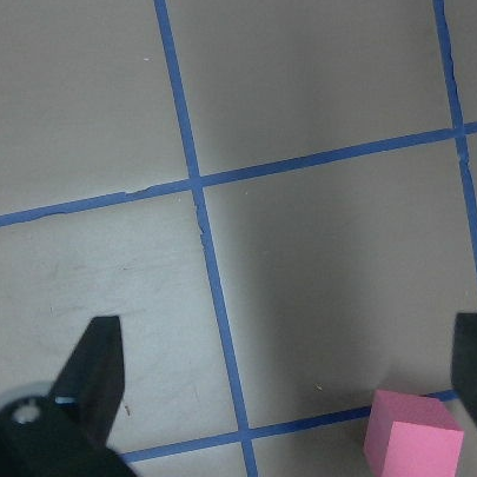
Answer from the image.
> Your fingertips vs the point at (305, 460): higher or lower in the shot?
Higher
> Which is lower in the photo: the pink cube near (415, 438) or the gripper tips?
The pink cube near (415, 438)
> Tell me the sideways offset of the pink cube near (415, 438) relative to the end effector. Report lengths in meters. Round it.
Right 0.12 m
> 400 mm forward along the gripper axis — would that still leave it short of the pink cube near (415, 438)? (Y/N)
N
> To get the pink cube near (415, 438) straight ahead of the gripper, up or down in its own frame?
Down
